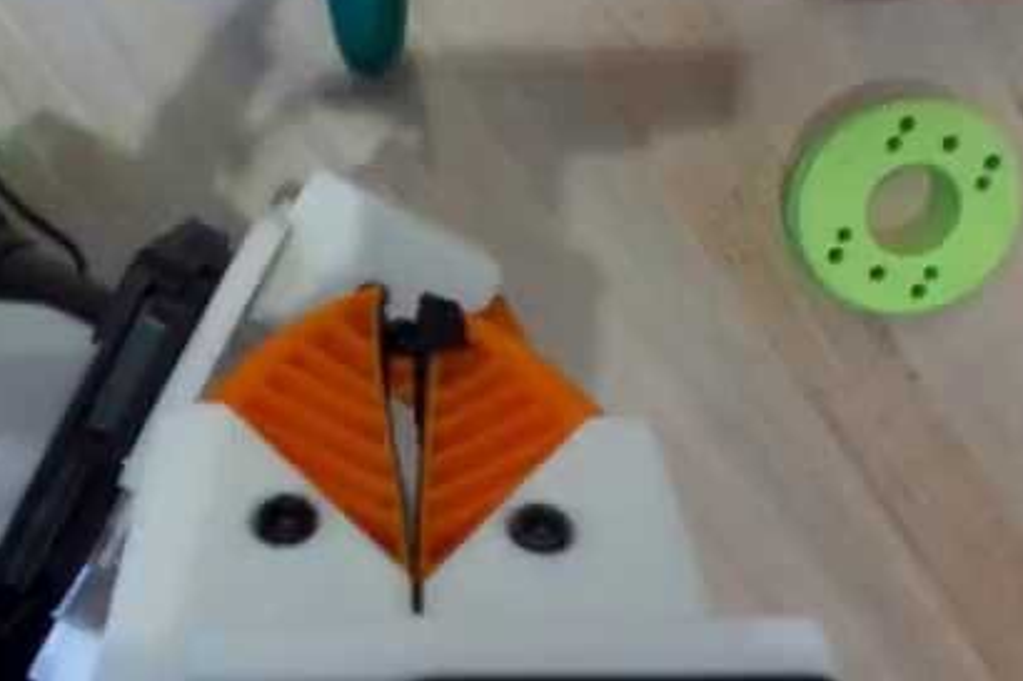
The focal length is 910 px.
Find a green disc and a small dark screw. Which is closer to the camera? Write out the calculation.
Green disc: at (901, 270), depth ≈ 37.1 cm
Small dark screw: at (537, 522), depth ≈ 13.9 cm
Compare the depths: 13.9 < 37.1
Closer: small dark screw
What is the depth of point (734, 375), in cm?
40.4
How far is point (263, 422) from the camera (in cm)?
16.1
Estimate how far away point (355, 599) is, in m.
0.121
